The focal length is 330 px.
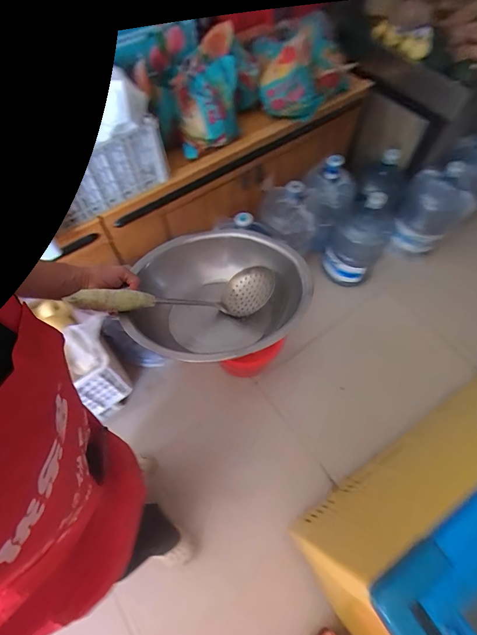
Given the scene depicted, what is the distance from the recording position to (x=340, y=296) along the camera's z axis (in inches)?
63.90

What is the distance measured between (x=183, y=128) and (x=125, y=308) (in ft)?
2.649

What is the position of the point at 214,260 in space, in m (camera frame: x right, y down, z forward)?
(-0.046, -0.110, 0.643)

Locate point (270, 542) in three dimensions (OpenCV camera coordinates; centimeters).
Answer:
(11.4, 79.2, 116.9)

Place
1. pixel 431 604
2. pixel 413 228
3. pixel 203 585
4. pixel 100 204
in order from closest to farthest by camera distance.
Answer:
pixel 431 604 < pixel 100 204 < pixel 203 585 < pixel 413 228

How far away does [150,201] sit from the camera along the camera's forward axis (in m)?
1.089

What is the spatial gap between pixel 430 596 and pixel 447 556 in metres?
0.050

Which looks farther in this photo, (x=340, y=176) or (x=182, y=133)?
(x=340, y=176)

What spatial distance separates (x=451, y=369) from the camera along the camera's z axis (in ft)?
4.554

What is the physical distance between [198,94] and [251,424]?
119.7 cm

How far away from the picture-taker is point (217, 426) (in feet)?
4.544

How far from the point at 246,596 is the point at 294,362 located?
88.0 centimetres

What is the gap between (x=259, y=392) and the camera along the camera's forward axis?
1.416m

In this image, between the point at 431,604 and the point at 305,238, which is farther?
the point at 305,238

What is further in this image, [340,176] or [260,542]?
[340,176]

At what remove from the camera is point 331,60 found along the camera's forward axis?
1.185m

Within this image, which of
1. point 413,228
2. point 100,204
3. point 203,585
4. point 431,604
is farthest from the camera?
point 413,228

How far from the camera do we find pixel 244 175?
4.237ft

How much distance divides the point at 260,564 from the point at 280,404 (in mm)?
557

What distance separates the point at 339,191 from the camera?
4.806ft

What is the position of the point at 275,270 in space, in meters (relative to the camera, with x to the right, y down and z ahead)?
(0.069, -0.089, 0.624)

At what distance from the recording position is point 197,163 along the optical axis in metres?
1.110

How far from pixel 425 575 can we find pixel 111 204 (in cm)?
108.7
